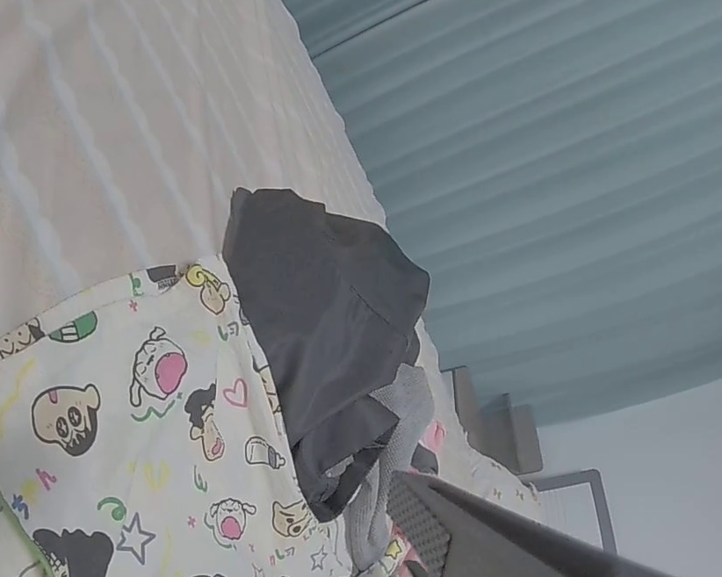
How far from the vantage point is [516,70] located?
4.401ft

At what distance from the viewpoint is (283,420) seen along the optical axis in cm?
34.5

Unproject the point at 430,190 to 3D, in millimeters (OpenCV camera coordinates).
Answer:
(237, -315, 1547)

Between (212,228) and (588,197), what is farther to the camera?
(588,197)

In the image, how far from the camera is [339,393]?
14.42 inches

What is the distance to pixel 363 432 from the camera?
0.374 metres

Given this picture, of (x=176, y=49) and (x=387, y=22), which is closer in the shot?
(x=176, y=49)

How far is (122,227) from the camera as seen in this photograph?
278 millimetres

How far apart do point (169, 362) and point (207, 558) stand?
0.137 metres

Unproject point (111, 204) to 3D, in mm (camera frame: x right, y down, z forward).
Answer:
(-165, -58, 273)

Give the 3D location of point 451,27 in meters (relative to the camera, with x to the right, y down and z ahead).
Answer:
(0.314, -0.746, 1.289)

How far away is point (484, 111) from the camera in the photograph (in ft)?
4.622

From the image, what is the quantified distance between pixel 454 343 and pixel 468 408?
255 millimetres

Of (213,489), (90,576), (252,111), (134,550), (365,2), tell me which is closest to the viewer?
(90,576)

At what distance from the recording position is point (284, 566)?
35.7 cm

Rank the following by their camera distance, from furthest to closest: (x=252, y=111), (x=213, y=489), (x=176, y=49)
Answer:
(x=252, y=111) > (x=176, y=49) > (x=213, y=489)

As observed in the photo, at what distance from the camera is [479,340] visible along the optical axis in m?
1.821

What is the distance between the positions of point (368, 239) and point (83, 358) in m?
0.312

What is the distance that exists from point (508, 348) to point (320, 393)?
5.395 ft

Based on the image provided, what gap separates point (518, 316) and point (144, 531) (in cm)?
168.2

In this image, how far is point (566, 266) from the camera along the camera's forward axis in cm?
164.0

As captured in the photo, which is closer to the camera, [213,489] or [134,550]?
[134,550]

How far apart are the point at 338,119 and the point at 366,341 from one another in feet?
2.818
